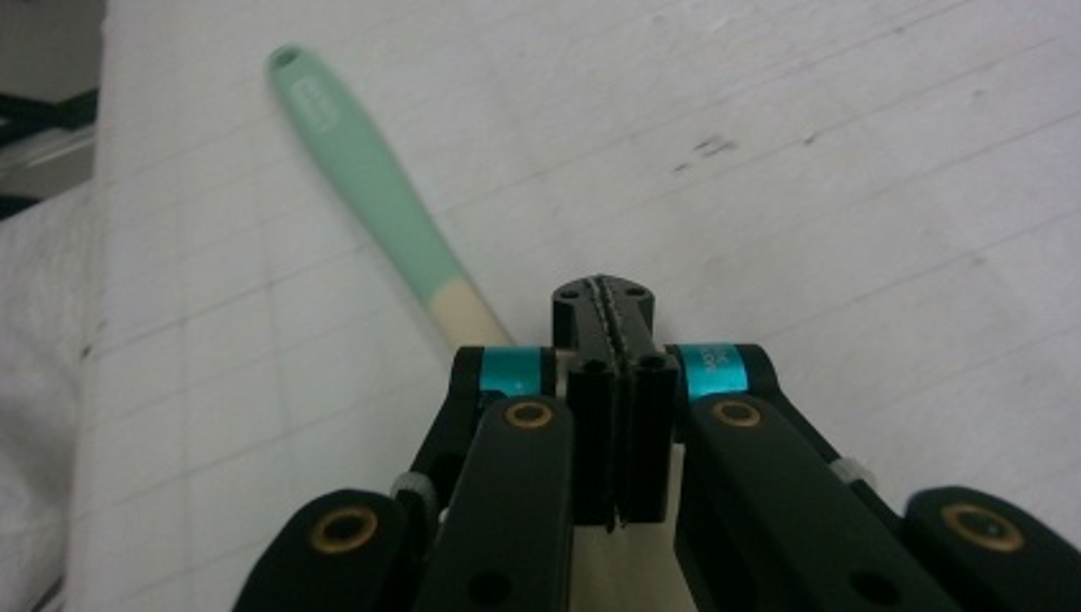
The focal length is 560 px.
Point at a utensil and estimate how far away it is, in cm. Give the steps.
Location: (368, 164)
Edge pixels: (359, 218), (410, 186)
Size in the image = sqrt((410 - 359)^2 + (218 - 186)^2) = 60 px
Physical size ≈ 1.5 cm
Depth = focal length * physical size / size in the image = 560 * 1.5 / 60 = 14.0 cm
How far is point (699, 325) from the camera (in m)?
0.109
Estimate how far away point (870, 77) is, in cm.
12.9
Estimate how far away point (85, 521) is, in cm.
11.7
